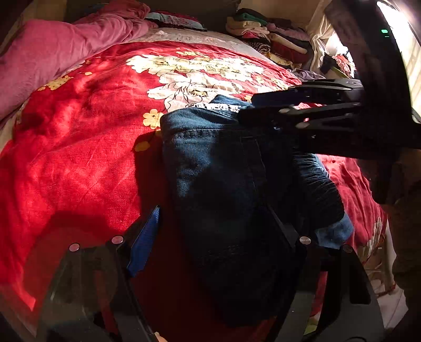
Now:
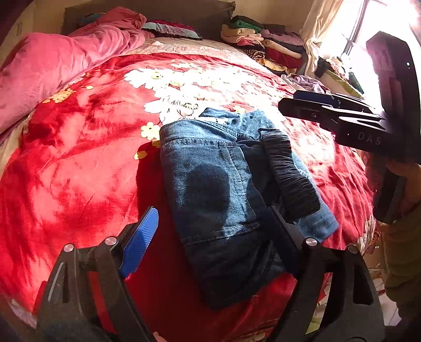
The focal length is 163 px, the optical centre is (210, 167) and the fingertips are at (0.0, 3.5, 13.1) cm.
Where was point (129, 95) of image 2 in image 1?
[131, 81]
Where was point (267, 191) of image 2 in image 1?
[288, 197]
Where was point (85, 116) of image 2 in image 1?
[81, 103]
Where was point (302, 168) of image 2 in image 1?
[322, 167]
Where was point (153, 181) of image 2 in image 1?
[156, 178]
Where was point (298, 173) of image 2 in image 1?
[322, 174]
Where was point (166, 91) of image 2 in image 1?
[171, 77]
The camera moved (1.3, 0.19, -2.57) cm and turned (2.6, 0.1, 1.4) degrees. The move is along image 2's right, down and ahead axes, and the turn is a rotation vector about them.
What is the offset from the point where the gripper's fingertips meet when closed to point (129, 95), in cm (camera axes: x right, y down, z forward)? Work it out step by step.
In image 1: (131, 81)
Lens distortion: too large to triangulate
Depth by eye ~ 24.0 cm
Right of the camera ~ -14.1 cm
Down from the camera ~ -12.6 cm
Offset = (right, down, depth) - fingertips = (-14.1, -12.6, 24.0) - (0.0, 3.5, 13.1) = (-14.1, -16.1, 10.9) cm
Is that point where the fingertips would close? no
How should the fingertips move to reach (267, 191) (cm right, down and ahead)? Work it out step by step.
In image 1: (288, 197)
Lens distortion: too large to triangulate
Depth by eye ~ 14.4 cm
Right of the camera ~ 5.4 cm
Down from the camera ~ 2.3 cm
Offset = (right, down, depth) - fingertips = (5.4, 2.3, 14.4) - (0.0, 3.5, 13.1) = (5.4, -1.2, 1.3) cm
Is that point where the fingertips would close? no
